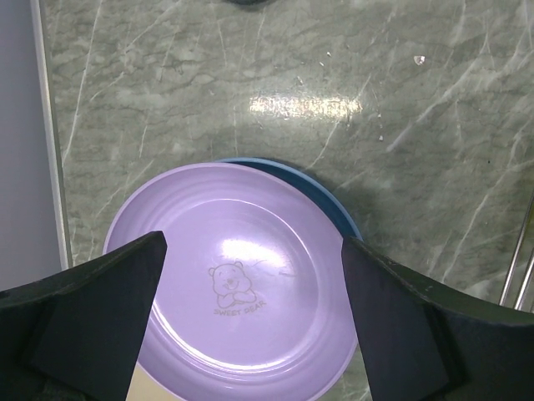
The separation between the fingertips and the blue plate at [335, 205] measures 10.7 cm.
The TCP must translate sideways to align with the lavender plate at [251, 322], by 0.6 cm left.
For the fingertips to be even with the lavender plate at [251, 322], the arm must advance 1.1 cm.
